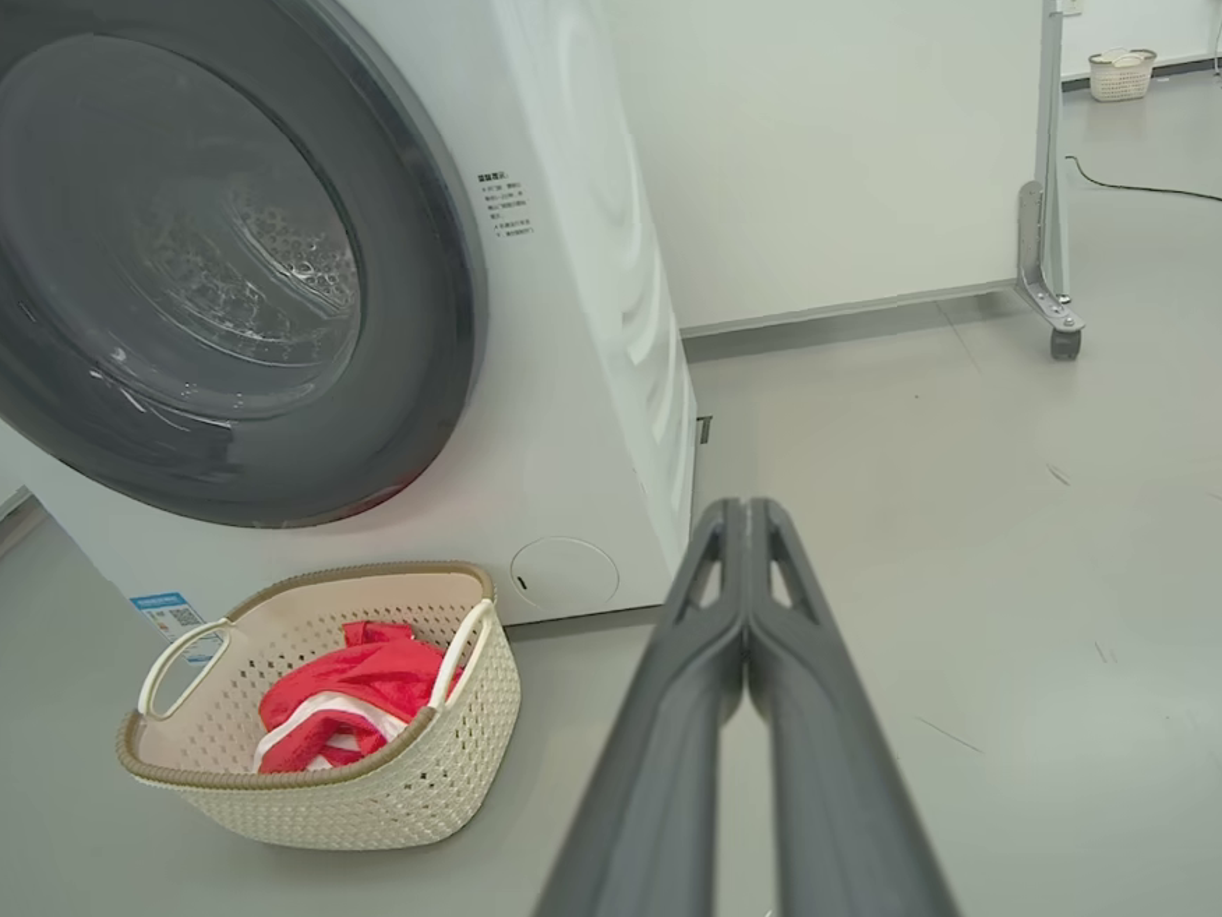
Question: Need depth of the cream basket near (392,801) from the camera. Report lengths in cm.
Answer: 46.7 cm.

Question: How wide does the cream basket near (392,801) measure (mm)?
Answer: I'd say 290 mm.

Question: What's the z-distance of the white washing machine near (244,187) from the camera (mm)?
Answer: Maybe 456 mm.

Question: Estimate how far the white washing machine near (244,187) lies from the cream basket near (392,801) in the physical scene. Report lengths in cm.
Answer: It comes to 43.1 cm.

